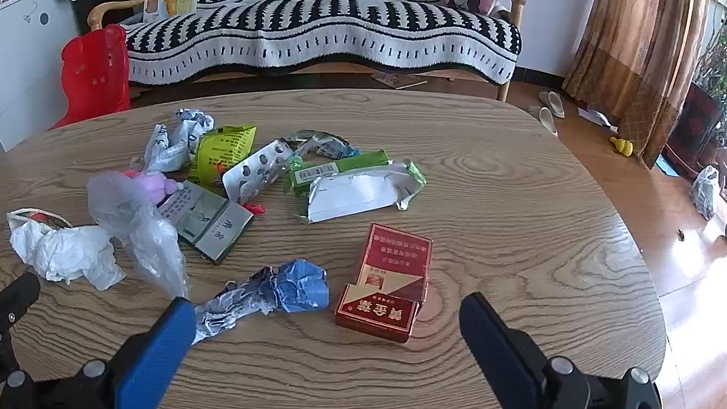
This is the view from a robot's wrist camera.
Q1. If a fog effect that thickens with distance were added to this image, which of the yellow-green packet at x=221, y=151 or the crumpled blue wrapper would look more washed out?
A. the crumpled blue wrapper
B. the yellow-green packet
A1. B

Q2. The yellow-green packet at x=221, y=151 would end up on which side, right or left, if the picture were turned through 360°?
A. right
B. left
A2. B

